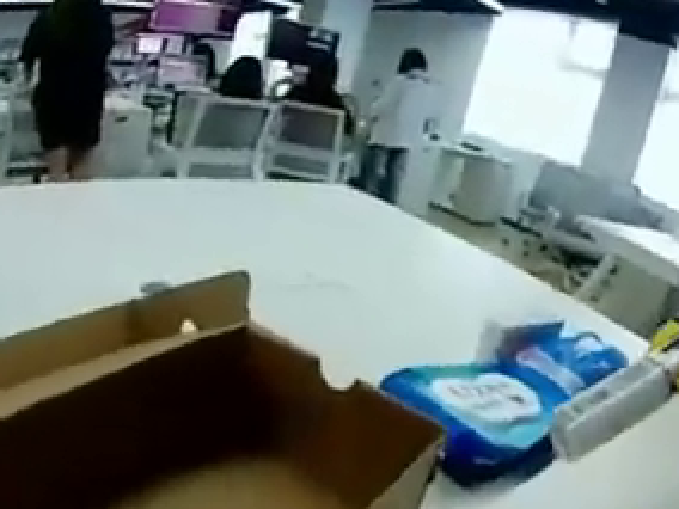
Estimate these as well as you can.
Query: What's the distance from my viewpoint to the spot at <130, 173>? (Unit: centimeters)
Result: 299.0 centimeters.
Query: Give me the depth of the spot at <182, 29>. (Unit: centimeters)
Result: The depth is 312.8 centimeters.
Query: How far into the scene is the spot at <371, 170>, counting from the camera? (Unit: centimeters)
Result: 408.7 centimeters or so.
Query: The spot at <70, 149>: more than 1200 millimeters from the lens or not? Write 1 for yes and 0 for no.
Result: 1
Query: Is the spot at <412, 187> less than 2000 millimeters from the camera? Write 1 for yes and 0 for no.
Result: 0
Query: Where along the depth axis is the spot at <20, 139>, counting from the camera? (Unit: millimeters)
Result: 2556 millimeters, roughly.
